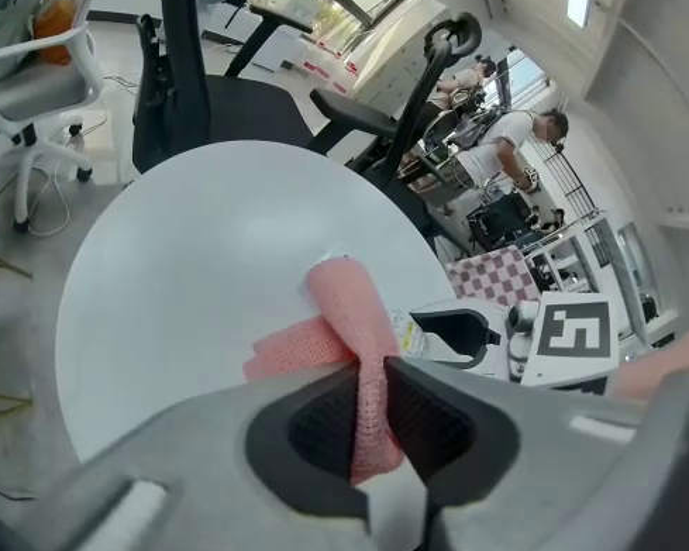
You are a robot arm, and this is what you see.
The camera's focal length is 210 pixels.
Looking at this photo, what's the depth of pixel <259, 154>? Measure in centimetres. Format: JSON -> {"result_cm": 21.9}
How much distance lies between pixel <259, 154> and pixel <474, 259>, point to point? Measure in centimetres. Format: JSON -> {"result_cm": 151.6}
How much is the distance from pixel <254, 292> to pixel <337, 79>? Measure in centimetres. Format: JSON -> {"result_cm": 298.2}
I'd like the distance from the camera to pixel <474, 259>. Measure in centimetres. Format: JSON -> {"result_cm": 134.0}
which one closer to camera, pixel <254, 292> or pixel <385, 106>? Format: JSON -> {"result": "pixel <254, 292>"}
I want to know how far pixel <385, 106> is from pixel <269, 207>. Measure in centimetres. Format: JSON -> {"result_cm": 325.8}
